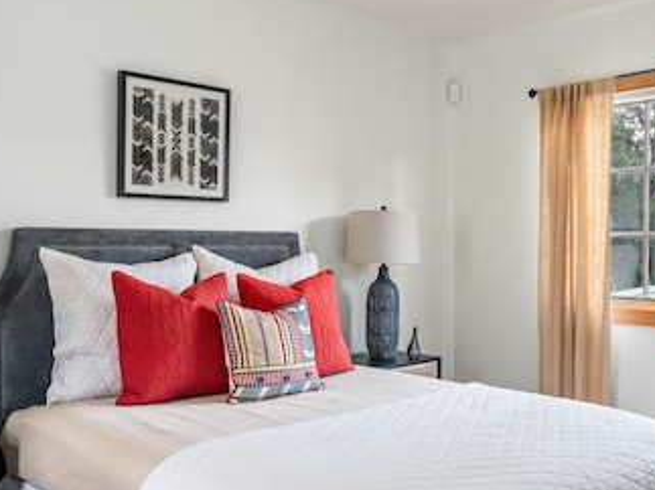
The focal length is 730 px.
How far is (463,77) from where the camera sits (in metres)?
4.56

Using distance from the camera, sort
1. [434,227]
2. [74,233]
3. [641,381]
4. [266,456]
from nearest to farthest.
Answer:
[266,456]
[74,233]
[641,381]
[434,227]

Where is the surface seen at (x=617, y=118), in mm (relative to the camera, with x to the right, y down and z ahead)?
(1594, -695, 3873)

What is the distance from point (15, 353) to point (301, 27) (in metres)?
2.17

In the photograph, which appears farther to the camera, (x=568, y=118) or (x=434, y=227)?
(x=434, y=227)

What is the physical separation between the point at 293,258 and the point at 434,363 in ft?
3.19

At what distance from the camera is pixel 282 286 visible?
3.16 meters

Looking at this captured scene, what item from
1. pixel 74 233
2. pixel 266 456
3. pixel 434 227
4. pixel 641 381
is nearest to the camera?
pixel 266 456

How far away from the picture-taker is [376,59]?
4293 millimetres

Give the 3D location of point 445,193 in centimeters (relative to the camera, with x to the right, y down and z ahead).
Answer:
(76, -33, 461)

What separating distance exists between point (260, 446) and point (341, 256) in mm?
2222

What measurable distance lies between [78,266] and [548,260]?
2.45 m

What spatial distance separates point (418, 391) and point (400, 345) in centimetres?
168

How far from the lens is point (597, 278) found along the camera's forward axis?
3.74m

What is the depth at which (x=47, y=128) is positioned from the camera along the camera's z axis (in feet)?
9.92

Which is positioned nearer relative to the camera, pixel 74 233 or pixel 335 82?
pixel 74 233

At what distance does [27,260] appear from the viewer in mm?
2864

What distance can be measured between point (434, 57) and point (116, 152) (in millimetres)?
2273

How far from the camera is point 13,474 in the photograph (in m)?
2.63

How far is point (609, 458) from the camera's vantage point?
187 centimetres

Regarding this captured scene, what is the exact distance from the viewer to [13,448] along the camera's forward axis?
8.56 ft

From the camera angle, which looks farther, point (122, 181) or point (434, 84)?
point (434, 84)

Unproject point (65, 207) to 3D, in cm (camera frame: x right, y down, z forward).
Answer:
(-105, -15, 307)
